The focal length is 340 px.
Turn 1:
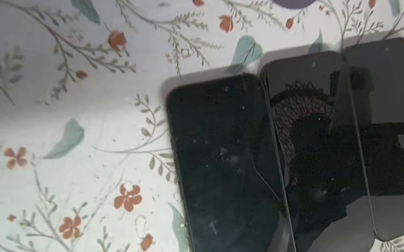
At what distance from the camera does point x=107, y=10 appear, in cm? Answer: I'd say 21.6 cm.
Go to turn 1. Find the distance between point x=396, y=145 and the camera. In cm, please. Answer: Estimated at 27.4 cm.
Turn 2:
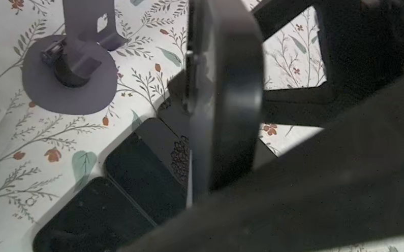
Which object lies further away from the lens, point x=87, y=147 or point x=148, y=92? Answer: Point x=148, y=92 lies farther out.
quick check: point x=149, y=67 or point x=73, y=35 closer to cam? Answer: Point x=73, y=35 is closer.
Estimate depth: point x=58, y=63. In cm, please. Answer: 31.2 cm, roughly.
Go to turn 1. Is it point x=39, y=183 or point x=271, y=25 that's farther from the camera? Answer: Point x=271, y=25 is farther.
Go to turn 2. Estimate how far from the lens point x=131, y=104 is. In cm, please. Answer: Depth: 33.2 cm.
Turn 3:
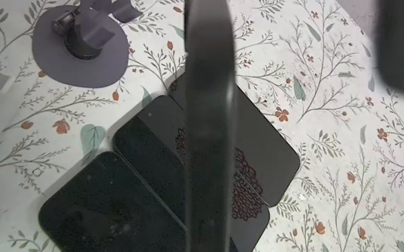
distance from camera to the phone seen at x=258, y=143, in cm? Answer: Around 34.3 cm.
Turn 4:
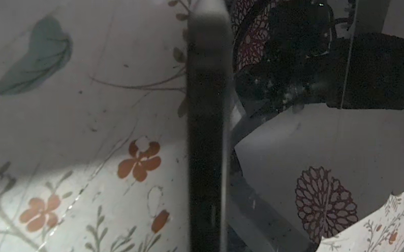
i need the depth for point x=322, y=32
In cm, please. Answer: 14.6 cm.
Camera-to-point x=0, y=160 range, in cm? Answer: The camera is 10.3 cm from point x=0, y=160.
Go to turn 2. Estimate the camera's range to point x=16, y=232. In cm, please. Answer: 25.1 cm or so.
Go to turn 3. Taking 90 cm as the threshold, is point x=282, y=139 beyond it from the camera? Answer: no
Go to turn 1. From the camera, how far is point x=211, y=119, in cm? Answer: Depth: 22.6 cm.
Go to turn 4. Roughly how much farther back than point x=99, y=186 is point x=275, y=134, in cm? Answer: 2.9 cm more distance.
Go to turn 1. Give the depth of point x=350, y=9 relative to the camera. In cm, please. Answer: Approximately 27.4 cm.
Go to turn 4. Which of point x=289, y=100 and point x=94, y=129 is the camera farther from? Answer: Point x=289, y=100 is deeper.
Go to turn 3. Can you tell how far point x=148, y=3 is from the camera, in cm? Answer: It's roughly 36.2 cm from the lens.
